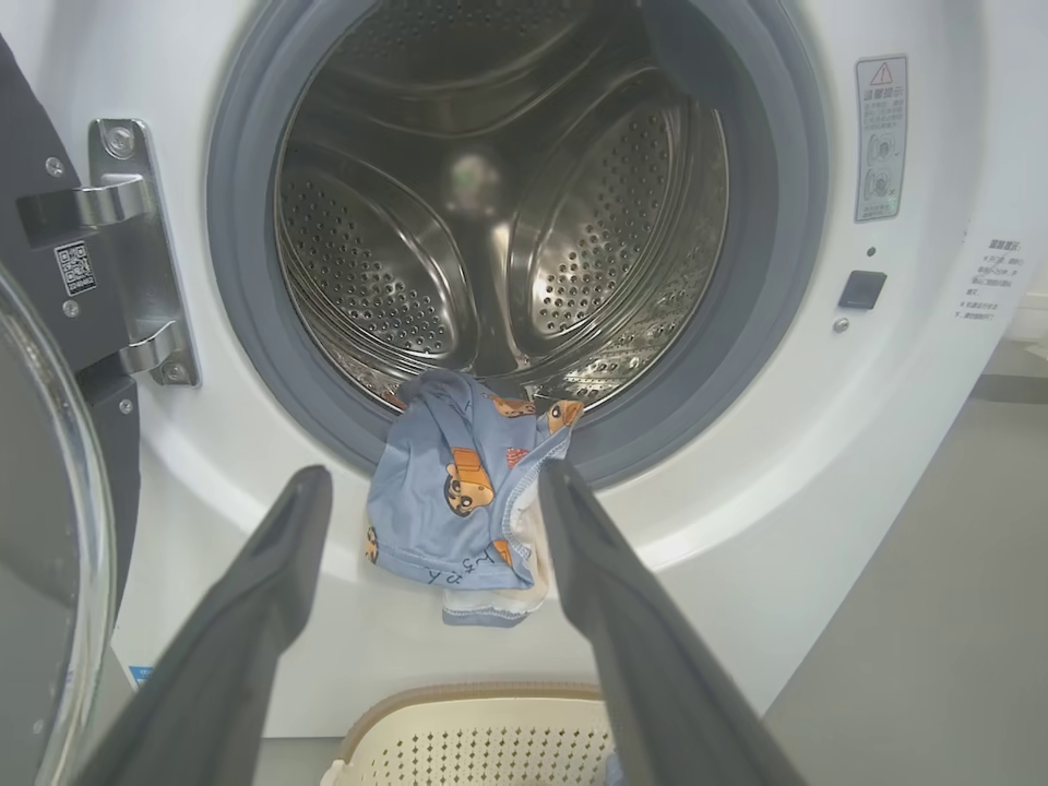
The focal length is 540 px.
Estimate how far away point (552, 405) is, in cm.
38.3
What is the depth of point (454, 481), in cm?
33.9
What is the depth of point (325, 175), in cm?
54.2
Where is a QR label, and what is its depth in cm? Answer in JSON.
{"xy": [76, 268], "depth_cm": 22.4}
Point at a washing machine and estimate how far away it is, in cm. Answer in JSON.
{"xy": [843, 491], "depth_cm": 35.0}
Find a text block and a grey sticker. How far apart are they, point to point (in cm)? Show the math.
Text block: at (997, 280), depth ≈ 27.8 cm
Grey sticker: at (881, 135), depth ≈ 25.5 cm
Difference across the image ≈ 10.8 cm
Depth difference = 27.8 - 25.5 = 2.3 cm
Straight-line distance = sqrt(difference across the image^2 + depth difference^2) = sqrt(10.8^2 + 2.3^2) = 11.0 cm
